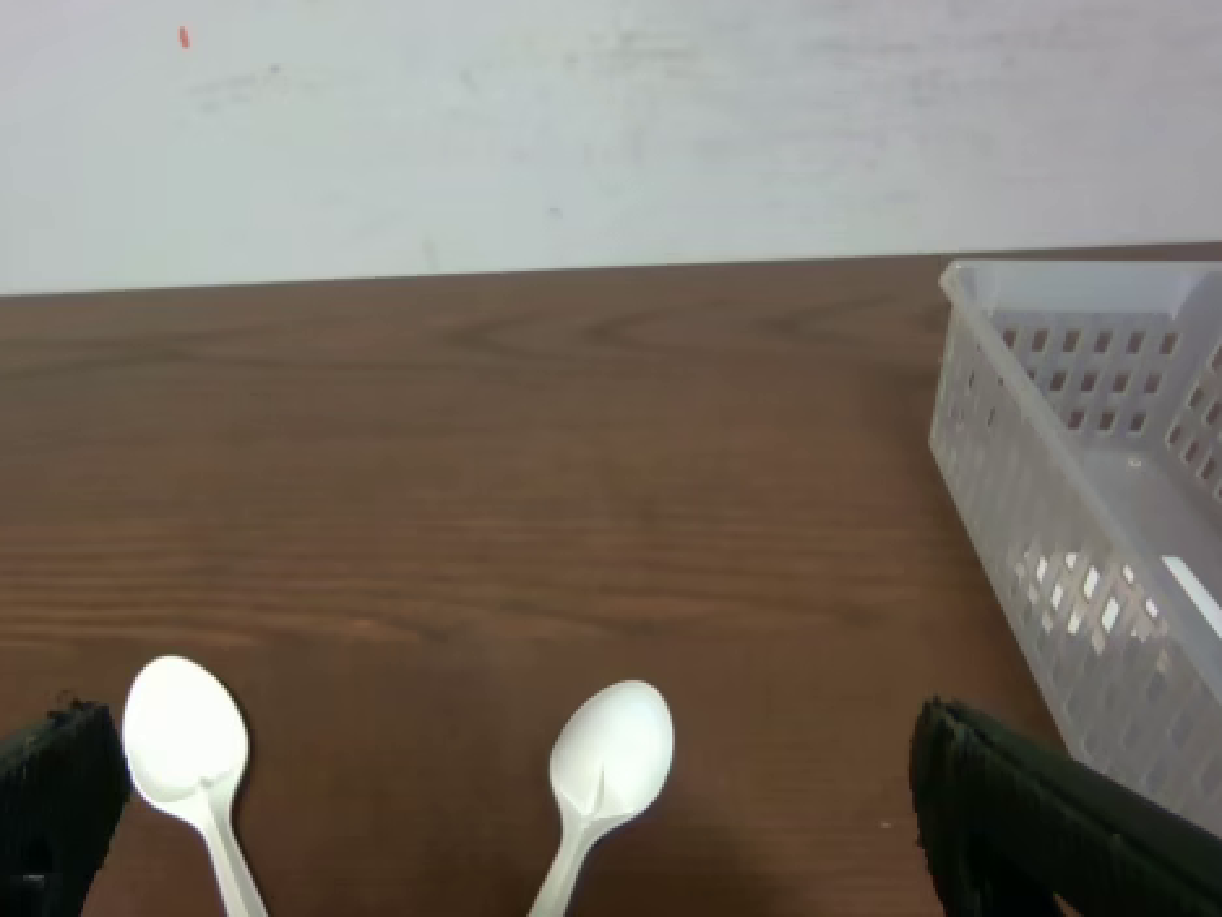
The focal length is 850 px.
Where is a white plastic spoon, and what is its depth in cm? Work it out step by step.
Pixel: (183, 725)
Edge pixels: (142, 793), (238, 784)
Apparent size = √((238 - 142)² + (793 - 784)²) = 96 px
Physical size ≈ 3.0 cm
Depth = focal length × physical size / apparent size = 850 × 3.0 / 96 = 26.6 cm
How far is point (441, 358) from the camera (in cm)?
51.1
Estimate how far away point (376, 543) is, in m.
0.376
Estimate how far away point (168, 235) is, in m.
0.587
